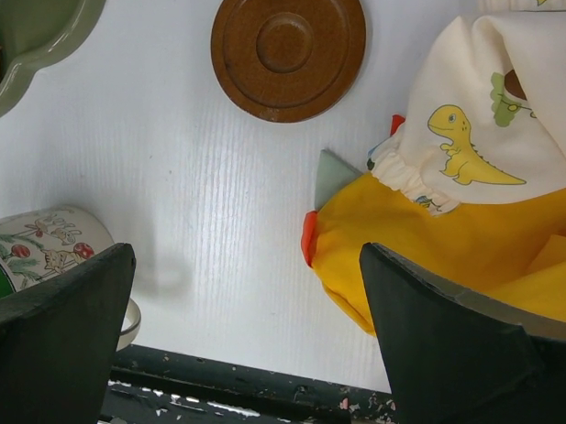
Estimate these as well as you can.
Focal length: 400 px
Q1. If the right half of the photo were blacked out, could you still see the part of the yellow cloth near x=480, y=244?
A1. no

Q2. Sweeping sideways from the photo's centre, which direction gets you to the edge without ever passing the dinosaur-print cloth near x=520, y=128, right or left?
A2. left

